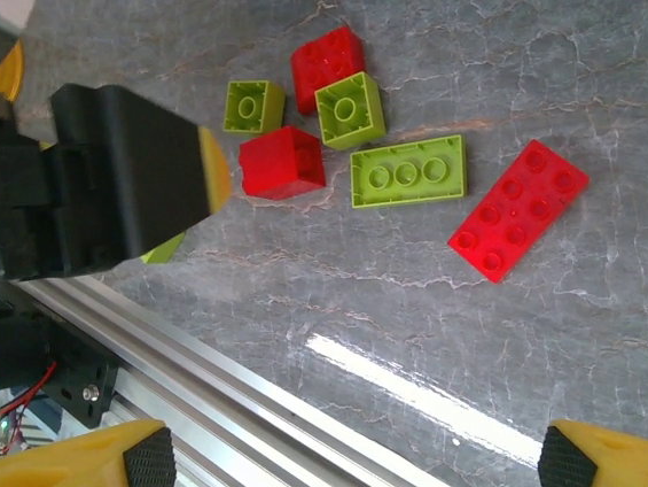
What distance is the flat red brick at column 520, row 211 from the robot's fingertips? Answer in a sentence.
The flat red brick at column 520, row 211 sits 15.4 cm from the gripper's fingertips.
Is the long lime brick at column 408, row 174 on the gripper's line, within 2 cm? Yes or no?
no
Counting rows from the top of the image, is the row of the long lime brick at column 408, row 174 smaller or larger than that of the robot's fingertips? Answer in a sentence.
The row number is smaller for the long lime brick at column 408, row 174.
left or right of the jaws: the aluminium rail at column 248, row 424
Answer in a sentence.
In this image, the aluminium rail at column 248, row 424 sits on the gripper's left.
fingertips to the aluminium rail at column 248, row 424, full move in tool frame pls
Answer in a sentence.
The TCP reaches the aluminium rail at column 248, row 424 after a tool-frame translation of 7.5 cm left, 16.1 cm down and 16.6 cm forward.
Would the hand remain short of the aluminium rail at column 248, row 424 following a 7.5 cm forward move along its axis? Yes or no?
yes
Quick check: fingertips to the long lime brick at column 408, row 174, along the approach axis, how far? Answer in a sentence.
For the fingertips to be even with the long lime brick at column 408, row 174, the arm must advance 17.6 cm.
